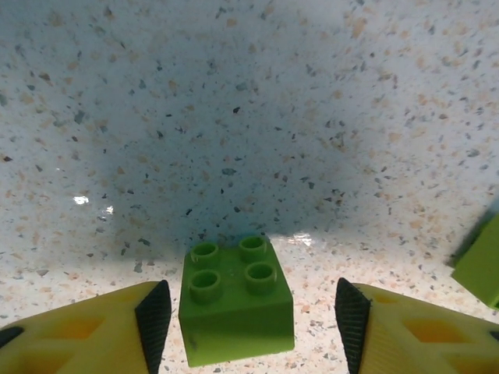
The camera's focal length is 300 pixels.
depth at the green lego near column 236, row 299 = 8.4 cm
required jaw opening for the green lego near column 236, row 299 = 3.1 cm
